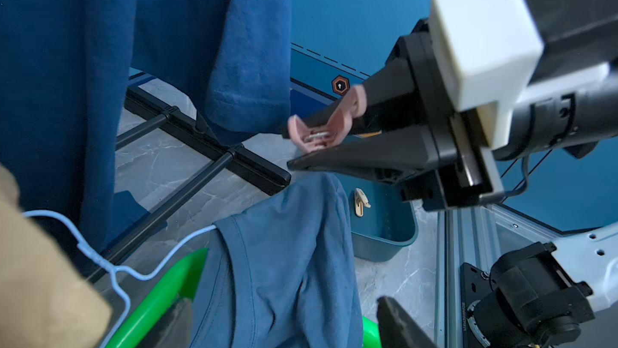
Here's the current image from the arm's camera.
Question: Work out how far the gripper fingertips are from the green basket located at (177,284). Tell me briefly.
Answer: My estimate: 223 mm.

